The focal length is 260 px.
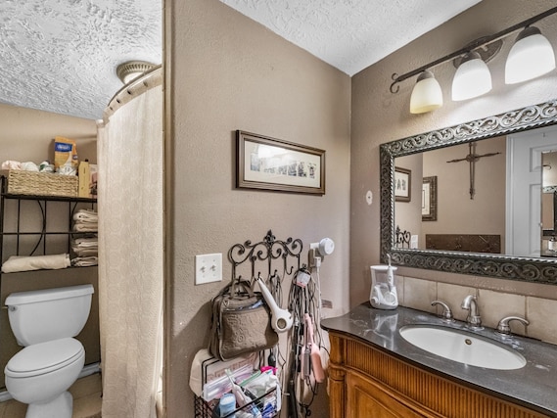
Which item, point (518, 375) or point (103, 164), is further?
point (103, 164)

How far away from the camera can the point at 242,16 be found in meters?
1.21

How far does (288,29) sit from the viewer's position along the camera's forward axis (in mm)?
1323

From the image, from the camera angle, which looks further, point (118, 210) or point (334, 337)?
point (118, 210)

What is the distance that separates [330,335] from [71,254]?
90.4 inches

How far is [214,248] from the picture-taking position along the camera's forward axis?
112 centimetres

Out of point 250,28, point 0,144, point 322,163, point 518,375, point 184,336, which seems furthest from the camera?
point 0,144

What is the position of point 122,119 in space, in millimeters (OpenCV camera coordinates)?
(-850, -486, 1380)

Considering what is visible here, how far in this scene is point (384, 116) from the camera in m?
1.54

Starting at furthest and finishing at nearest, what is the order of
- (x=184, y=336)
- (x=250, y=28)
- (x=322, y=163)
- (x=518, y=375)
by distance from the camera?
(x=322, y=163)
(x=250, y=28)
(x=184, y=336)
(x=518, y=375)

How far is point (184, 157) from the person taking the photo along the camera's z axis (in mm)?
1032

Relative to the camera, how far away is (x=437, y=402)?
83 cm

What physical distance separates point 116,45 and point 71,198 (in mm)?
1309

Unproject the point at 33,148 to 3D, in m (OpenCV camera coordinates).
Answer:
(-2.08, -0.52, 2.14)

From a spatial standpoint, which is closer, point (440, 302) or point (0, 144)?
point (440, 302)

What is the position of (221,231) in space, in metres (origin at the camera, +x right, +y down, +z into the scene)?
(-0.26, 0.10, 1.14)

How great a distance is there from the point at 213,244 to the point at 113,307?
89 centimetres

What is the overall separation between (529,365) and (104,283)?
2.10 metres

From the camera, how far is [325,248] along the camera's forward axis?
1.46 metres

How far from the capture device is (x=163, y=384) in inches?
39.3

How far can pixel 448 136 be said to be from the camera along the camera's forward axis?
127 cm

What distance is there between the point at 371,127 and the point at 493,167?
26.5 inches

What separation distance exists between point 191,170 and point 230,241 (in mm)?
357
